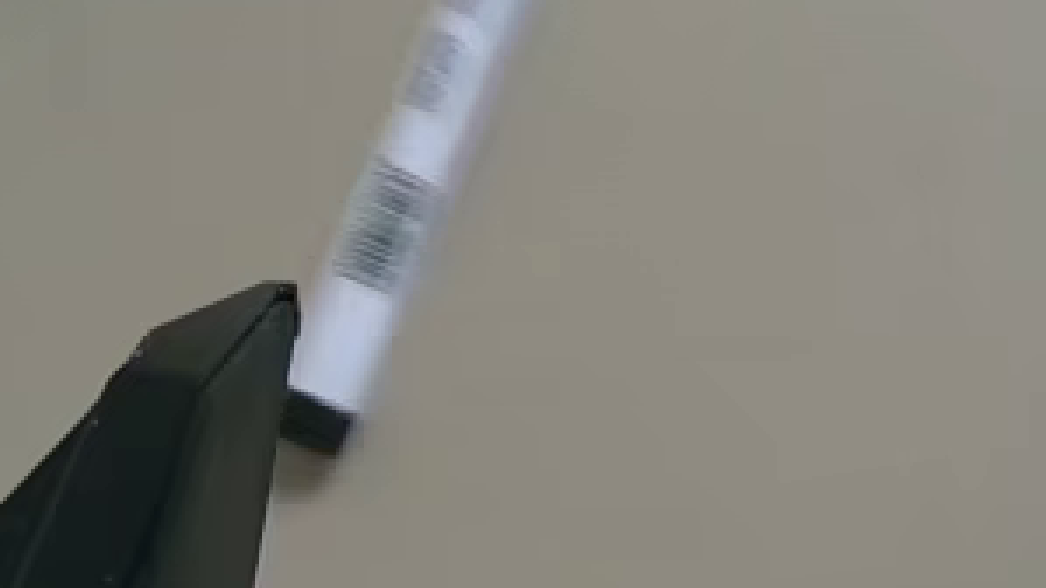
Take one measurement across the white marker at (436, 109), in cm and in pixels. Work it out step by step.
Physical size: about 1.5 cm
Edges: (399, 93), (479, 127)
Size in pixels = sqrt((479 - 399)^2 + (127 - 93)^2) = 87 px
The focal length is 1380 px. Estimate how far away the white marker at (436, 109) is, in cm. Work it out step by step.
Depth = focal length * physical size / size in pixels = 1380 * 1.5 / 87 = 23.8 cm
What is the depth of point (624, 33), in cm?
22.7
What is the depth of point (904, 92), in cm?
21.8
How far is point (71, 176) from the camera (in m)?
0.237
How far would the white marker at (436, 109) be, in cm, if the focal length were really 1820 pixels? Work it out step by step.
Depth = focal length * physical size / size in pixels = 1820 * 1.5 / 87 = 31.4 cm
